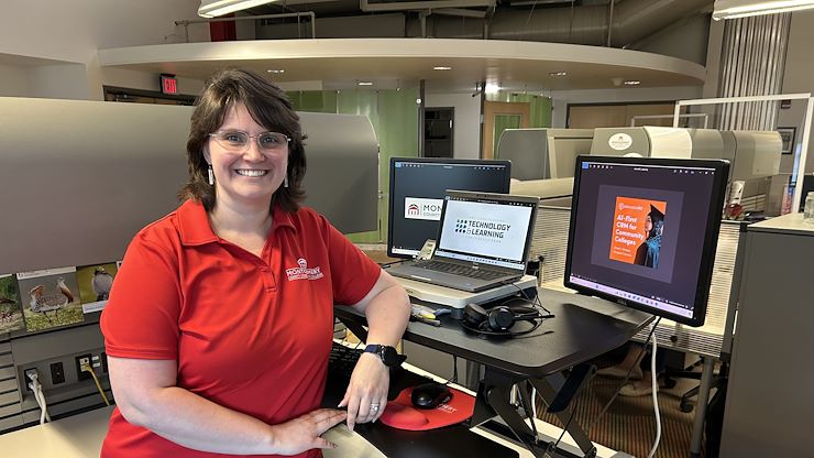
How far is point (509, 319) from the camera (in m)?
1.15
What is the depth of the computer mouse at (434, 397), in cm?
124.4
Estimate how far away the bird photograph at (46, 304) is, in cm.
123.2
